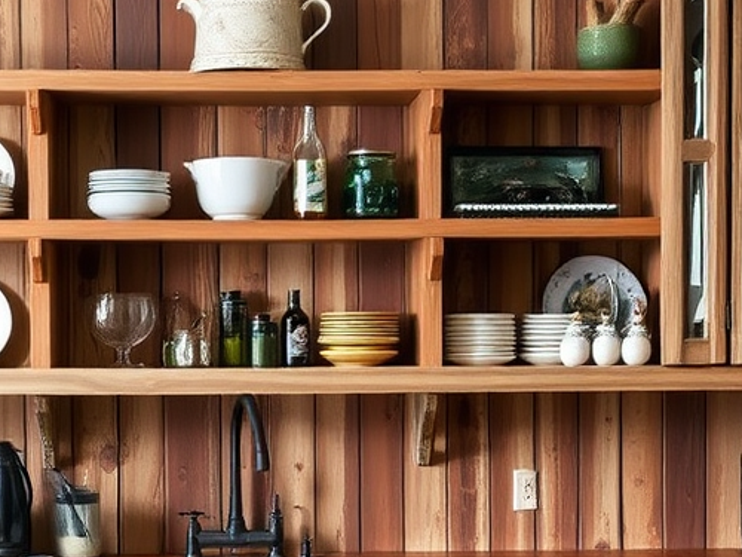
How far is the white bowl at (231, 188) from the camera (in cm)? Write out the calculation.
Endpoints: (188, 171), (287, 169)
True size ≈ 24.2 cm
Size in the image = √((287 - 188)² + (171 - 169)²) = 99 px
Focal length ≈ 1790 px
Distance = focal length × true size / size in the image = 1790 × 24.2 / 99 = 437.6 cm
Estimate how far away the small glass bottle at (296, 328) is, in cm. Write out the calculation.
Endpoints: (293, 288), (297, 367)
True size ≈ 19.7 cm
Size in the image = √((297 - 293)² + (367 - 288)²) = 79 px
Distance = focal length × true size / size in the image = 1790 × 19.7 / 79 = 446.4 cm
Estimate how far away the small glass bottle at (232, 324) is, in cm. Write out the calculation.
Endpoints: (233, 290), (234, 367)
True size ≈ 19.6 cm
Size in the image = √((234 - 233)² + (367 - 290)²) = 77 px
Distance = focal length × true size / size in the image = 1790 × 19.6 / 77 = 455.6 cm
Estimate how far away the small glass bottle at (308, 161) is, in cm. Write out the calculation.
Endpoints: (310, 105), (310, 217)
True size ≈ 27.8 cm
Size in the image = 217 - 105 = 112 px
Distance = focal length × true size / size in the image = 1790 × 27.8 / 112 = 444.3 cm
